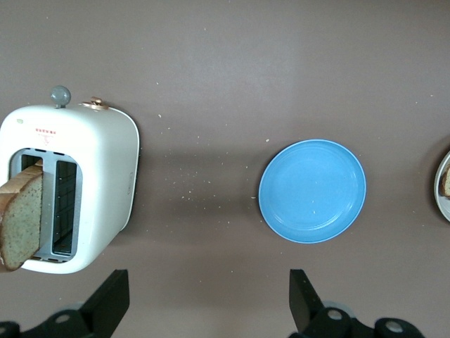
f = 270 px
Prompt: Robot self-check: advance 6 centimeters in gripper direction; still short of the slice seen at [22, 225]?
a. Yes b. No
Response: a.

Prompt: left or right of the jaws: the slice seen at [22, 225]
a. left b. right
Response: a.

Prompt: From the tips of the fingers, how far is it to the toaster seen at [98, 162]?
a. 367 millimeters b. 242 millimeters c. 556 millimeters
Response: b.

